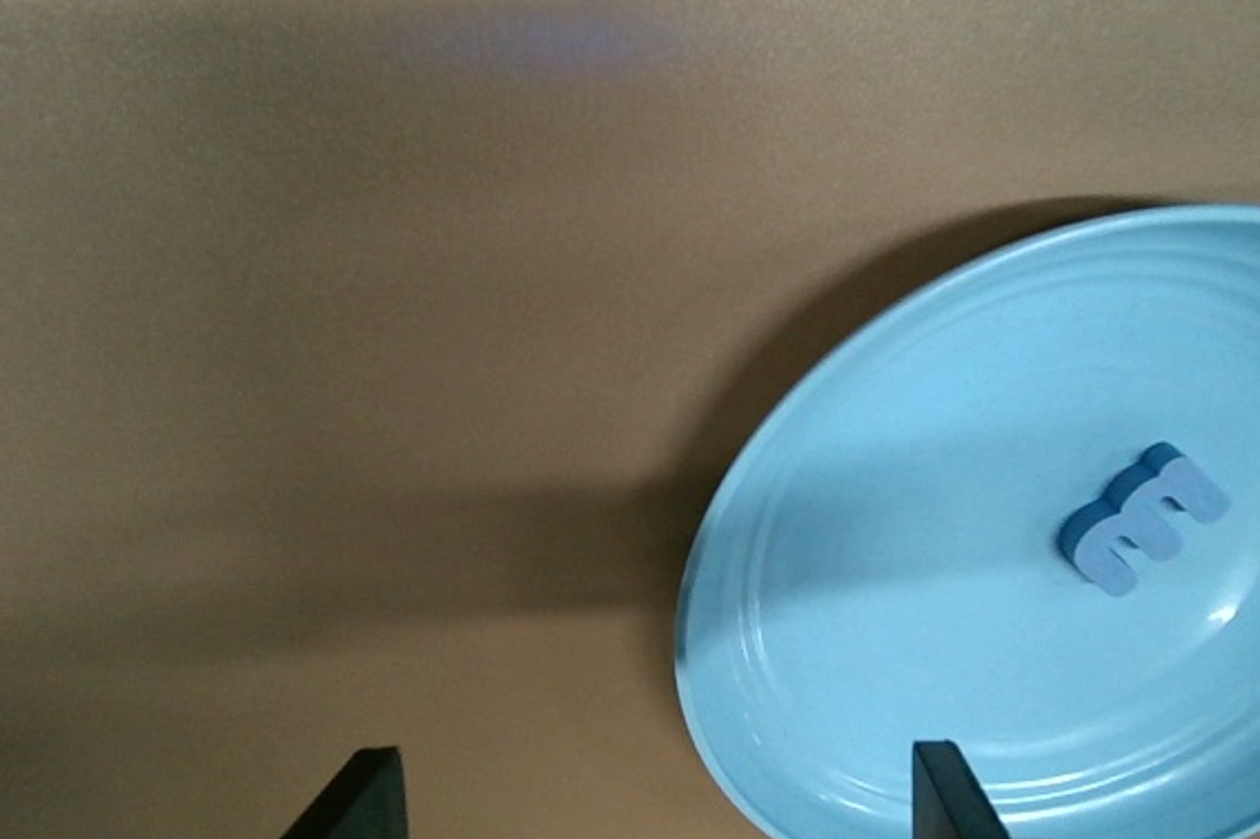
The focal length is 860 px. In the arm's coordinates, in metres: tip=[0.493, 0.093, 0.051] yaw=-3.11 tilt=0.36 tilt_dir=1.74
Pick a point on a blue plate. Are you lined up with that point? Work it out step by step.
Blue plate: at (936, 639)
Going straight down, the gripper lands at: (658, 582)
Gap right in the picture ≈ 0.070 m
Gap up in the picture ≈ -0.019 m
Picture right, in the arm's axes = (cos(yaw), sin(yaw)) = (cos(-3.11), sin(-3.11)) = (-1.000, -0.032)
Picture up, in the arm's axes = (-sin(yaw), cos(yaw)) = (0.032, -1.000)
Move = gap right × picture right + gap up × picture up = 0.070 × (-1.000, -0.032) + (-0.019) × (0.032, -1.000) = (-0.071, 0.017) m
Target = tip + move = (0.493, 0.093) + (-0.071, 0.017) = (0.422, 0.110) m
Distance to move = √((-0.071)² + 0.017²) = 0.073 m
Lined up (within 0.02 m)? 0.073 ≥ 0.02, so no
